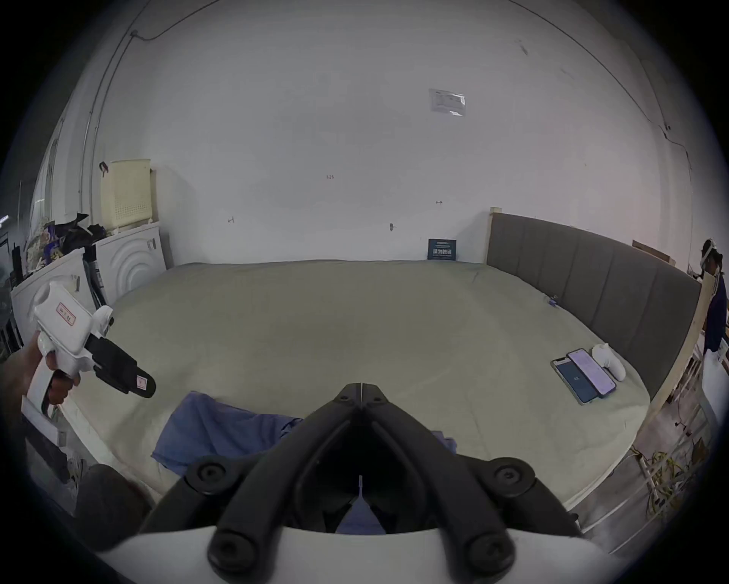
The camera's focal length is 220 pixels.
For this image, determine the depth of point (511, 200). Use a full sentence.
Measured from the camera, point (511, 200) is 1.071 m away.
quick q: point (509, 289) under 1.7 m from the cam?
Yes
